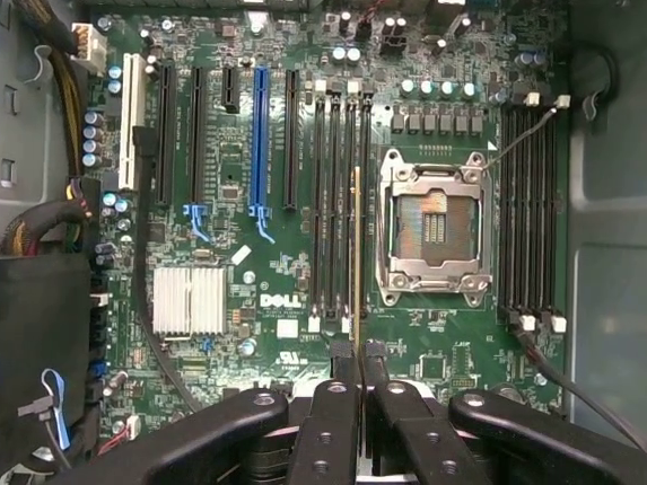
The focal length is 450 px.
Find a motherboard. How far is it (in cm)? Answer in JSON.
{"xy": [337, 202], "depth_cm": 29.2}
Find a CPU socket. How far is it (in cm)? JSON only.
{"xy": [435, 217], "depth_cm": 29.4}
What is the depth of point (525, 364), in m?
0.297
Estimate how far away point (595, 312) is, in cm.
27.0
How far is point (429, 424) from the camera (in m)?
0.090
